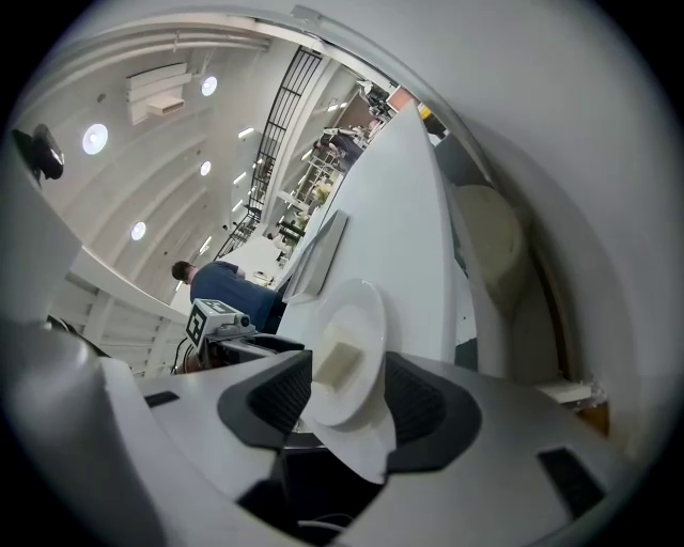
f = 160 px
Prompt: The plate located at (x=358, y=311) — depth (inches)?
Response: Approx. 6.8 in

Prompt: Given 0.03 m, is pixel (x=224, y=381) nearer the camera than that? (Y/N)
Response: N

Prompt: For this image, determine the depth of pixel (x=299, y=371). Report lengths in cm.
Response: Approx. 7.9 cm

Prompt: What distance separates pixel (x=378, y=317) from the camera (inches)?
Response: Approx. 5.4 in

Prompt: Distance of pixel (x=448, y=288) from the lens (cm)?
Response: Approx. 10.2 cm

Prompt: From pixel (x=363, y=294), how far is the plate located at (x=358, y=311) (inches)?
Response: Approx. 0.8 in

